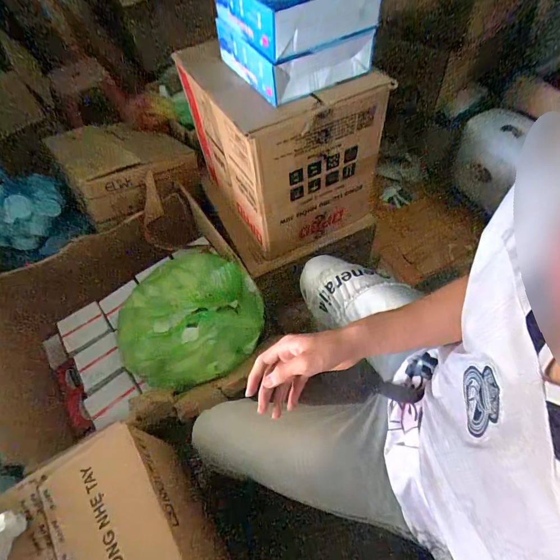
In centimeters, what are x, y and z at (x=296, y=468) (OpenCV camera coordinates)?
(2.7, 30.8, 56.9)

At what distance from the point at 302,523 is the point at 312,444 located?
11.3 cm

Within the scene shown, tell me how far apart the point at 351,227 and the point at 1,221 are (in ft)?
3.218

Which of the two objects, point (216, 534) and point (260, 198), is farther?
point (260, 198)

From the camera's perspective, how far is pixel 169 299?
2.986 feet

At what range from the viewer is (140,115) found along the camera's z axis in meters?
1.188

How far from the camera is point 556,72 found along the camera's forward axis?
4.215ft

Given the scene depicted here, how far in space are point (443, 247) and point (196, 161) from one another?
0.993m

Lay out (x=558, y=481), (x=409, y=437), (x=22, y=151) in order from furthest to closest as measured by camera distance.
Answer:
(x=22, y=151)
(x=409, y=437)
(x=558, y=481)

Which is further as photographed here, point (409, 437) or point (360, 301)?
point (360, 301)

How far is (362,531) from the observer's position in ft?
1.734

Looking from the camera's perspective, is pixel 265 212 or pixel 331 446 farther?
pixel 265 212

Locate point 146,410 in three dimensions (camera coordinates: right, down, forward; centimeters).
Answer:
(-29.4, 28.8, 76.8)

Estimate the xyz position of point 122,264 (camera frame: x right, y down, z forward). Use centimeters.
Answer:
(-48.1, -4.7, 105.9)

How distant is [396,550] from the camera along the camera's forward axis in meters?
0.505

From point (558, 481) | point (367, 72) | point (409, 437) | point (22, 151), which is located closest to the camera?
point (558, 481)

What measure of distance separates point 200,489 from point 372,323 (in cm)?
38.1

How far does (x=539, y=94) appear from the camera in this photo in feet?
4.291

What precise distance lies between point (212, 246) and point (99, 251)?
1.074 ft

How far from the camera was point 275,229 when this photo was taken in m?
0.841

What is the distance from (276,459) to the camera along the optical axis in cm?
57.3

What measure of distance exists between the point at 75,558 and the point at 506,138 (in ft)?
5.642

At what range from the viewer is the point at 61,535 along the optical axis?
1.604 feet
